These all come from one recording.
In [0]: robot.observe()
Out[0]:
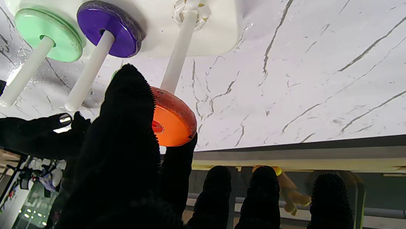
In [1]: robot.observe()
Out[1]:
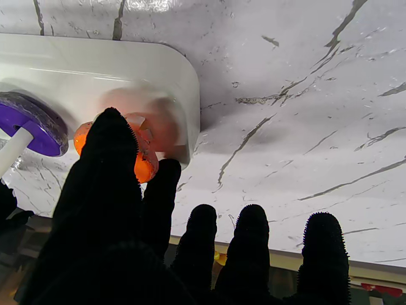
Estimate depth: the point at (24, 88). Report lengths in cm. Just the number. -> 13.3
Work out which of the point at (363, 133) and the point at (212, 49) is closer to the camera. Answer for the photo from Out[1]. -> point at (212, 49)
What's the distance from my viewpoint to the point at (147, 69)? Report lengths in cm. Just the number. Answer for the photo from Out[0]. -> 29.9
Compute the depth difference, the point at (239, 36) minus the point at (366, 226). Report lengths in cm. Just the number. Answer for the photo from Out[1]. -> -12.1
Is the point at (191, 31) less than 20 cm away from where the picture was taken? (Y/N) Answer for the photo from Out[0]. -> Y.
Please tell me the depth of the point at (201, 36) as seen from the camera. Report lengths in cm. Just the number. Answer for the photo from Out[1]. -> 12.0
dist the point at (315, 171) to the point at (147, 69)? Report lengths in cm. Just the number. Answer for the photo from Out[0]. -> 53.9
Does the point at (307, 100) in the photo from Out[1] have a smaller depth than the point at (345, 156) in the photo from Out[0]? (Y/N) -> Y.
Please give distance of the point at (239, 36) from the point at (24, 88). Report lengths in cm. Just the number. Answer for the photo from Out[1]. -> 12.8
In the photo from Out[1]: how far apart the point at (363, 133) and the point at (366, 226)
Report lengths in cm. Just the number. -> 14.1
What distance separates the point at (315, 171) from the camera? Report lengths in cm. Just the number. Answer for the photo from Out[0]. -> 59.4
